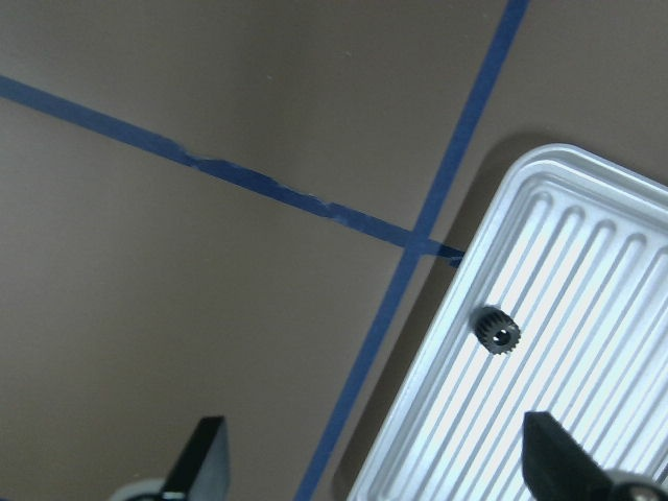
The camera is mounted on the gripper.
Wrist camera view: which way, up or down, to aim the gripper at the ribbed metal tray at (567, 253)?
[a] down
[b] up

[b]

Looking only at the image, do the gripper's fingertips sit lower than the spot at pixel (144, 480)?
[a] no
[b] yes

[a]

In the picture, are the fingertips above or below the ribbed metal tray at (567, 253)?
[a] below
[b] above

[a]

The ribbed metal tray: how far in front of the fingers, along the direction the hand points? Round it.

4 inches

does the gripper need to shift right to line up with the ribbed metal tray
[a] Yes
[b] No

[a]

